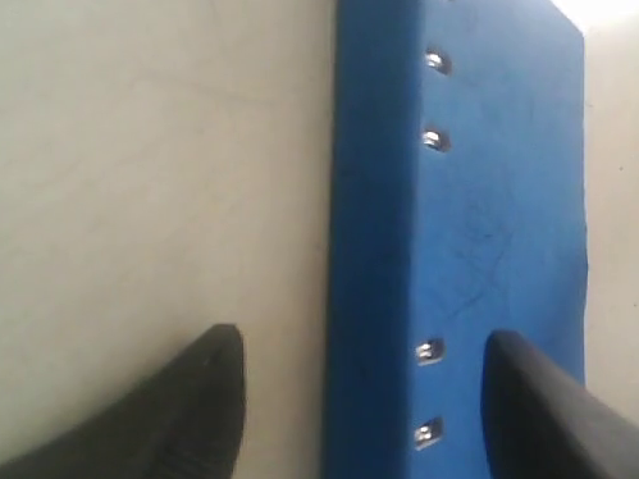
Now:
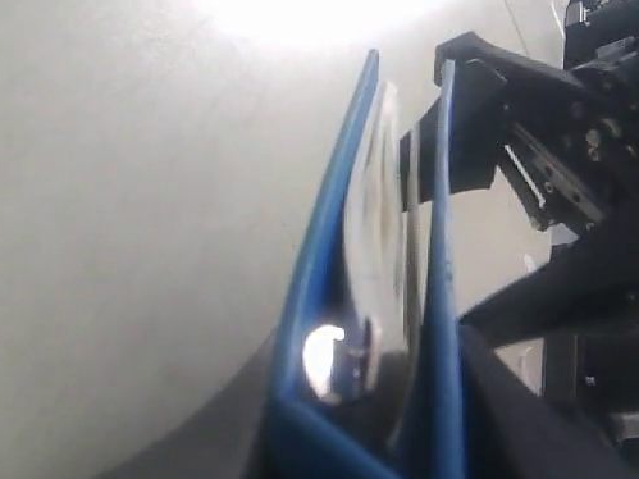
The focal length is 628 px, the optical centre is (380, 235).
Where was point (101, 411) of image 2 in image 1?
hidden
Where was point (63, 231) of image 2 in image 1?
hidden
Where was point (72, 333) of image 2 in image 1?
hidden
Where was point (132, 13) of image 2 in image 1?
out of view
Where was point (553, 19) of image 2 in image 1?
out of view
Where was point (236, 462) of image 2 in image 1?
on the gripper
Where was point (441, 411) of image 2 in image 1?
on the gripper
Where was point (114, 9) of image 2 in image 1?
out of view
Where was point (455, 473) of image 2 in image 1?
on the gripper
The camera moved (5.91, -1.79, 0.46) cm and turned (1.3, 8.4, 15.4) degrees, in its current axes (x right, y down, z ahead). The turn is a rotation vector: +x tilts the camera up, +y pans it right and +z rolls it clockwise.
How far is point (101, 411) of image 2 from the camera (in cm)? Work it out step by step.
Same point in image 1: hidden, so can't triangulate
Depth ~ 16.7 cm
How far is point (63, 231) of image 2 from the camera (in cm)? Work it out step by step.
Same point in image 1: hidden, so can't triangulate
Depth ~ 17.0 cm
